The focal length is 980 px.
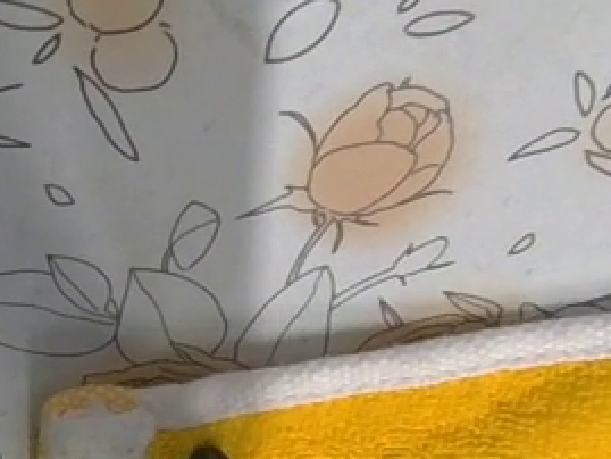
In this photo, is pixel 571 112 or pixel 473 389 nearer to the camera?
pixel 571 112

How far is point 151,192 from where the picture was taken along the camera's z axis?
0.12 metres

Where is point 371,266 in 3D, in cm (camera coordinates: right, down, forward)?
(0.8, 0.5, 13.4)

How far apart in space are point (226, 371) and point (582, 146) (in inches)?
2.14

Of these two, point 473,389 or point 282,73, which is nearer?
point 282,73

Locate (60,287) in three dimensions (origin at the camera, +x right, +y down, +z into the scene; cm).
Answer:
(-3.3, 0.8, 12.6)

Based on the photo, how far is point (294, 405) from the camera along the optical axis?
0.469 feet

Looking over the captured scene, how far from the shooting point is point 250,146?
0.12 meters

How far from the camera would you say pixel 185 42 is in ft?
0.37

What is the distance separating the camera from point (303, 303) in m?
0.14

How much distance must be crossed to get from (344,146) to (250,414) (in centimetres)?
4.3

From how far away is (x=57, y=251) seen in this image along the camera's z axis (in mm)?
123

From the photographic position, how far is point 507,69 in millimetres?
122

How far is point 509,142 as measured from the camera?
0.419ft

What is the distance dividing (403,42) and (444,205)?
0.02m

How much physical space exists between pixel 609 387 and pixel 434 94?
57 millimetres

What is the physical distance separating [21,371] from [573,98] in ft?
0.26

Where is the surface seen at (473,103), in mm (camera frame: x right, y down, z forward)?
(19, -15, 124)

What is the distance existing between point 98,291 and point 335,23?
4.5 cm

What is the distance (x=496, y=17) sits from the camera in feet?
0.39
